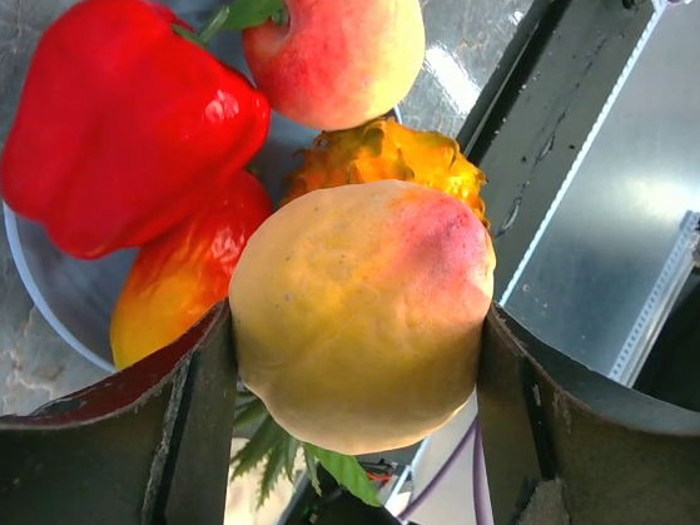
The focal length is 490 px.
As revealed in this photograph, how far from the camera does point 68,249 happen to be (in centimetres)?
17.1

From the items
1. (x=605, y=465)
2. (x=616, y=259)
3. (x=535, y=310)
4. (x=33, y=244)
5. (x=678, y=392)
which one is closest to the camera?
(x=605, y=465)

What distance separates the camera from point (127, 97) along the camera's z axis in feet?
0.492

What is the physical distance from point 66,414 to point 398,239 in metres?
0.078

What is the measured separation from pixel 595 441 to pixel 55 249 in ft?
0.673

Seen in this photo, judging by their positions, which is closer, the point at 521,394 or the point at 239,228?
the point at 521,394

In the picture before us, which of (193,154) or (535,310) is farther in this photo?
(535,310)

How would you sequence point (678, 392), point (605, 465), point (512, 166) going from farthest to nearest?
point (678, 392), point (512, 166), point (605, 465)

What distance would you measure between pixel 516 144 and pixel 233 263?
0.917 feet

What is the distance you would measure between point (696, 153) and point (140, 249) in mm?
730

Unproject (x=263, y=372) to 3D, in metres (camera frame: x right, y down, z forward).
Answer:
(-0.022, 0.029, 0.130)

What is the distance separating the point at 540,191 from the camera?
17.04 inches

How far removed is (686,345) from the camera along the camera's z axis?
0.794m

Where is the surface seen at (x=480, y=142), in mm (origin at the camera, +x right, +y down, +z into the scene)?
(101, -93, 375)

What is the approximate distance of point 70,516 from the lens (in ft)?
0.214

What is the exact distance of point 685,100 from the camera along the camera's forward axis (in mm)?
574

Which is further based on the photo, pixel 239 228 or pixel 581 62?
pixel 581 62

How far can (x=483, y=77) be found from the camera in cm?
35.1

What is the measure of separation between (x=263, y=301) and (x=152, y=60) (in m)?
0.085

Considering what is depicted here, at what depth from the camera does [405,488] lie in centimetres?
44.3

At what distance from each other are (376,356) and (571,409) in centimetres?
5.0

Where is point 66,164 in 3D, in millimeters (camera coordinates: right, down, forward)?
(-89, -31, 157)

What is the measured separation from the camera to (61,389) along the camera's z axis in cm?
24.0
